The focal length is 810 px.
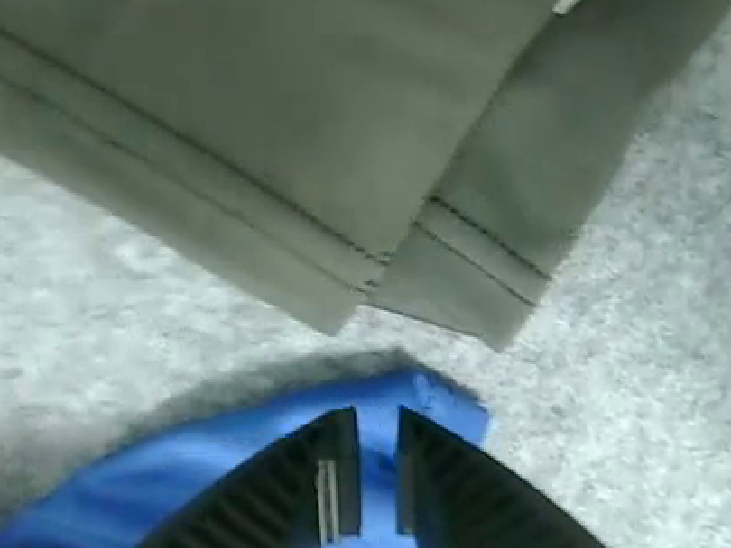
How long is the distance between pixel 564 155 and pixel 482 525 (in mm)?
91

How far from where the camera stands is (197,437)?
0.582 ft

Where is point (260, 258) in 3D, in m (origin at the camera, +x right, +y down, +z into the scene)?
(-0.021, -0.003, 0.168)

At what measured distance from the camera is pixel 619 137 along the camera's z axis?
6.55 inches

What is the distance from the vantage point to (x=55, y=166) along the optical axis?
0.526 ft

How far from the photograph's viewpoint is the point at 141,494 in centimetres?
17.9

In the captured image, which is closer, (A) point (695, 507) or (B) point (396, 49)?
(B) point (396, 49)

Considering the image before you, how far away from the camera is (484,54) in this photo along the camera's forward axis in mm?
156

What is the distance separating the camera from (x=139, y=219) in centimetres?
16.4

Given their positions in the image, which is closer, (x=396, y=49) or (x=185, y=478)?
(x=396, y=49)

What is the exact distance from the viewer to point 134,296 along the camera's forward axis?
0.17 meters

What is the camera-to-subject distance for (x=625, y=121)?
165mm

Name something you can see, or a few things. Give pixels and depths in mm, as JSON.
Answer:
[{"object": "blue shirt", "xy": [49, 545], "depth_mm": 177}]

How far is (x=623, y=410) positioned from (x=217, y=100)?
4.64 inches

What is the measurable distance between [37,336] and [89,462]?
0.109 feet

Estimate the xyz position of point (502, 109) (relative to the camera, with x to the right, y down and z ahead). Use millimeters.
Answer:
(27, -33, 162)

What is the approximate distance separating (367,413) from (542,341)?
0.04m

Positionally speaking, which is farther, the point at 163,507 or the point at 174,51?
the point at 163,507
